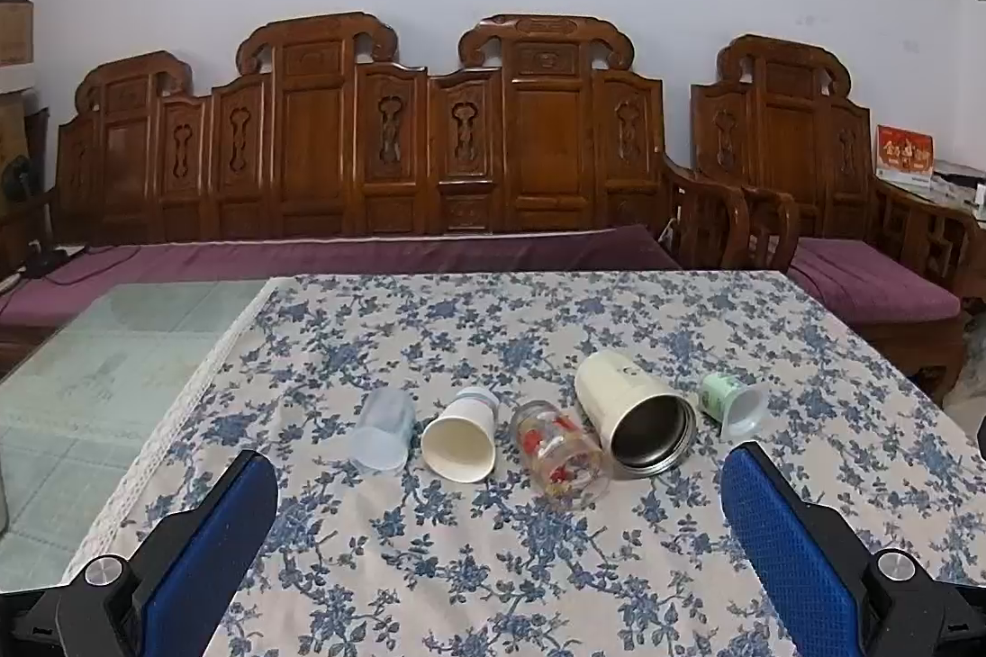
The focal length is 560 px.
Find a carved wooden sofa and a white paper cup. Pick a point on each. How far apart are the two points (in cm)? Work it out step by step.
Carved wooden sofa: at (357, 151), depth ≈ 160.4 cm
White paper cup: at (462, 436), depth ≈ 51.3 cm
Gap in the image plane ≈ 69.8 cm
Depth gap = 160.4 − 51.3 = 109.1 cm
Straight-line distance = √(gap in the image plane² + depth gap²) = √(69.8² + 109.1²) = 129.5 cm
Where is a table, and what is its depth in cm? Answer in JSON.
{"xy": [502, 630], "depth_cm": 35.8}
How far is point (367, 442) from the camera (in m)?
0.518
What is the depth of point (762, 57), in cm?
153.2
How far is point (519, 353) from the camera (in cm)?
74.9
